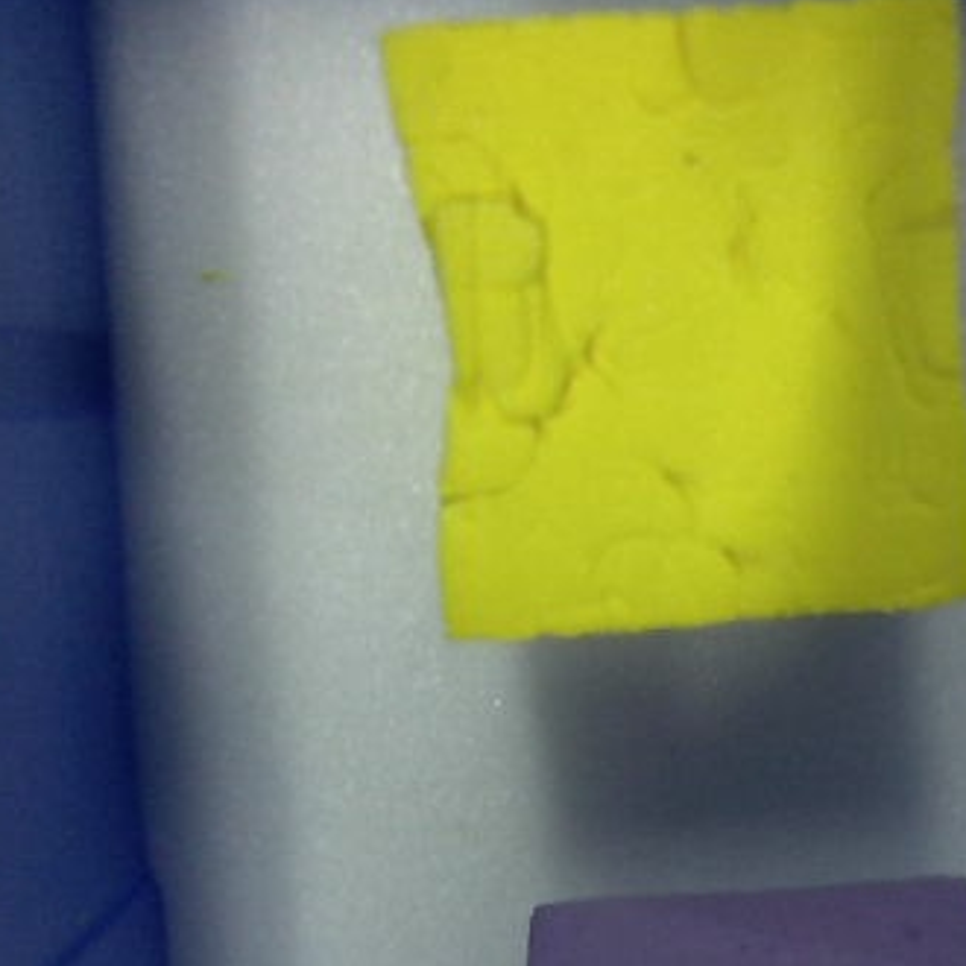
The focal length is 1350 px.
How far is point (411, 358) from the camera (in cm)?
19.7
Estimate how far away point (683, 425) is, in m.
0.144
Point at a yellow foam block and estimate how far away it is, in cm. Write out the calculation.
Pixel: (686, 212)
Edge pixels: (670, 15), (718, 619)
Span in the image = √((718 − 670)² + (619 − 15)²) = 606 px
True span ≈ 6.2 cm
Distance = focal length × true span / span in the image = 1350 × 6.2 / 606 = 13.8 cm
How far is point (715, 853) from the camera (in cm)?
21.5
